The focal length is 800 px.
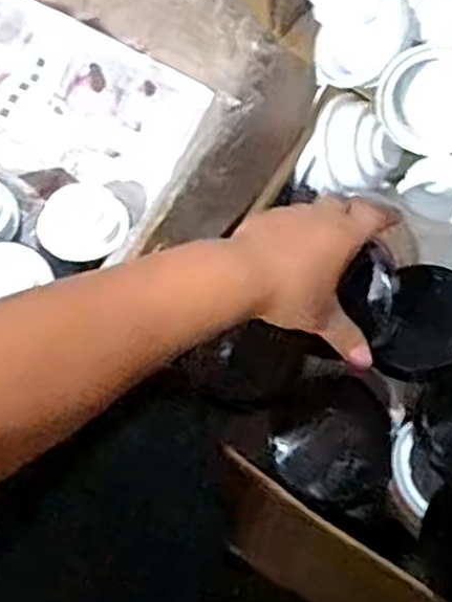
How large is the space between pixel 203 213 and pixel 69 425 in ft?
0.857

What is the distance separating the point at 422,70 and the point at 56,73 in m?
0.423

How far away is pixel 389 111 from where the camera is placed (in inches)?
23.36

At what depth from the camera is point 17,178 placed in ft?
2.680

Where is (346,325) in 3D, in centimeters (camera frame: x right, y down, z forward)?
(7.8, 1.6, 51.8)

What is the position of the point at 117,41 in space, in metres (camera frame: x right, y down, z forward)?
(-0.113, -0.272, 0.830)

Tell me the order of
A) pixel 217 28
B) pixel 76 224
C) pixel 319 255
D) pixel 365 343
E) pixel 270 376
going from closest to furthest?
1. pixel 319 255
2. pixel 365 343
3. pixel 270 376
4. pixel 217 28
5. pixel 76 224

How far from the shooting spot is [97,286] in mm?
413

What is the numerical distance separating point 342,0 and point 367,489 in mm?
362

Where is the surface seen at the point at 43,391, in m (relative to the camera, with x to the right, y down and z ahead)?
(-0.080, 0.039, 0.369)

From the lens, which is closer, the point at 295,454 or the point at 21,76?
the point at 295,454

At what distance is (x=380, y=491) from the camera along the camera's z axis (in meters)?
0.552

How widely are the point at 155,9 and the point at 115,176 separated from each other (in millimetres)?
178

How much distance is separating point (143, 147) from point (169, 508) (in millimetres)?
389

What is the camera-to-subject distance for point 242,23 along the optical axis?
2.091ft

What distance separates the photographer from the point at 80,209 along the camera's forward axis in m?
0.773

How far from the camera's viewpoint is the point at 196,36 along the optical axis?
2.282 ft

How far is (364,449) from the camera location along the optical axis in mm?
564

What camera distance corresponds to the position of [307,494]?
1.833 ft

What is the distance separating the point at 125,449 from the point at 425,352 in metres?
0.218

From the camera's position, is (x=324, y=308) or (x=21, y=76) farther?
(x=21, y=76)

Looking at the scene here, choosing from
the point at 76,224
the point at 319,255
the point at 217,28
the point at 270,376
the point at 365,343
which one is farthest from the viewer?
the point at 76,224
